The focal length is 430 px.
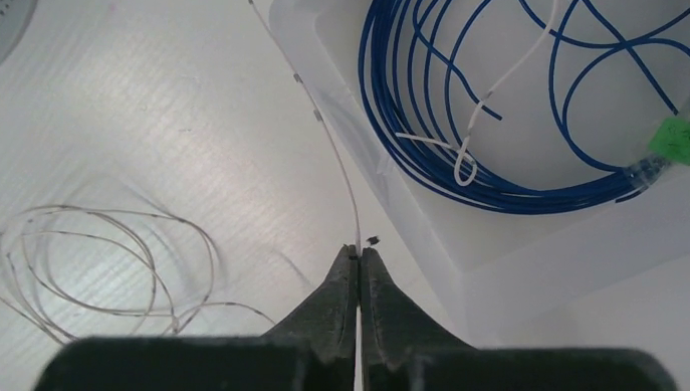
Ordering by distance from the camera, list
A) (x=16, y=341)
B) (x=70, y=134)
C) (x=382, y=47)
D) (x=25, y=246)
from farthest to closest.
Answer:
1. (x=16, y=341)
2. (x=25, y=246)
3. (x=70, y=134)
4. (x=382, y=47)

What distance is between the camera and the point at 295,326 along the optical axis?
82 mm

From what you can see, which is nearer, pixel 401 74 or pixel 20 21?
pixel 401 74

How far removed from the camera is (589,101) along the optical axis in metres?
0.18

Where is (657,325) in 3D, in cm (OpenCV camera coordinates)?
(16.2, 6.7, 21.3)

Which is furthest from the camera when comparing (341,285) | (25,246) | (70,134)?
(25,246)

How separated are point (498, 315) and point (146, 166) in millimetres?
200

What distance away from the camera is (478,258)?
0.22 metres

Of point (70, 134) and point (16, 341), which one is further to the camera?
point (16, 341)

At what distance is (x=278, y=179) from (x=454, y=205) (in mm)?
88

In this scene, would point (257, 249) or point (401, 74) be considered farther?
point (257, 249)

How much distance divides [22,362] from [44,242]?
98mm

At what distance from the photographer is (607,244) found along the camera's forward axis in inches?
8.01

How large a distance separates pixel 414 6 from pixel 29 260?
257 mm

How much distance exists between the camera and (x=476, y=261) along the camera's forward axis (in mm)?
216

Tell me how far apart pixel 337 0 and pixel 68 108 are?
0.481 ft

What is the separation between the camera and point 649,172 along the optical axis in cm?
17.6

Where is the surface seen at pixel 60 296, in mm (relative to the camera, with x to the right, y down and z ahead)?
(-171, 61, 265)

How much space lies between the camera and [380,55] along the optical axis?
0.18m

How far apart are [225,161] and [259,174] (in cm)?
1.8

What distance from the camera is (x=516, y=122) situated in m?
0.19

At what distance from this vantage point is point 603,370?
0.03 meters

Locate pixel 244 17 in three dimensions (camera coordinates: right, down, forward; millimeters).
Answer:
(-44, -79, 196)
